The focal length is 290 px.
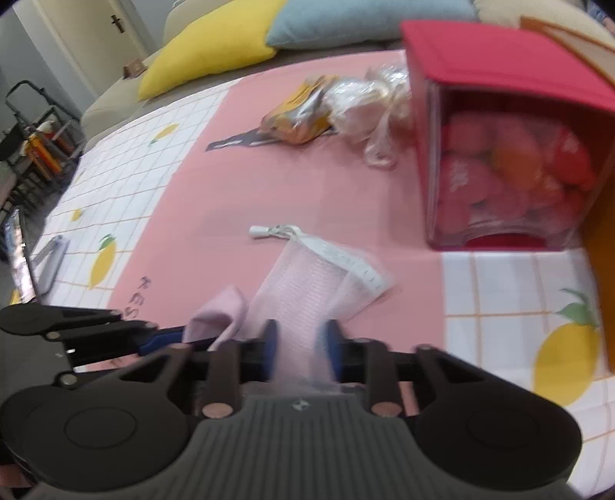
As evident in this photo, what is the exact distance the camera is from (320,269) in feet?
0.556

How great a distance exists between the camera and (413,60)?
11.9 cm

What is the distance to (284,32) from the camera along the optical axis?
16.69 inches

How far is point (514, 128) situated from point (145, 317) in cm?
28.8

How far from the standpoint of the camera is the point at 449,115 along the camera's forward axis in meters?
0.103

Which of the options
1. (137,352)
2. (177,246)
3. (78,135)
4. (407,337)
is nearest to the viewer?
(137,352)

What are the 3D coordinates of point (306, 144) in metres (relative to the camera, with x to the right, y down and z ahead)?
(0.002, -0.116, 0.277)

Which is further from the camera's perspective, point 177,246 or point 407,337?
point 177,246

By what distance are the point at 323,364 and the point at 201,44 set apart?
67.9 centimetres

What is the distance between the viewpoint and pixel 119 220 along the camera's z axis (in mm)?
323

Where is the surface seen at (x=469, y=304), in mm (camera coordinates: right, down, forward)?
(100, 28, 153)

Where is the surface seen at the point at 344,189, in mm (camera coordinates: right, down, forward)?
(32, -57, 229)

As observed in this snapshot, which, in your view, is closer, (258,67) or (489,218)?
(489,218)

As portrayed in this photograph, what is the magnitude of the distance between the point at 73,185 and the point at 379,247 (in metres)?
0.722

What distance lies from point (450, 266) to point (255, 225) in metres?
0.155

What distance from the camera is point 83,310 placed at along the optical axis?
134mm

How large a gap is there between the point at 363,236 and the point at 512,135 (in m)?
0.122

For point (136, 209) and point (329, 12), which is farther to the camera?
point (329, 12)

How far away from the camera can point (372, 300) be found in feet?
0.546

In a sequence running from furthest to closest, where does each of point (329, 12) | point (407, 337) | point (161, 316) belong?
point (329, 12), point (161, 316), point (407, 337)

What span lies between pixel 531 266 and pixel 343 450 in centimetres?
18.1

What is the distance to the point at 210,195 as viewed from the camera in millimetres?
280

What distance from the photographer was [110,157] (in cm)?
49.0
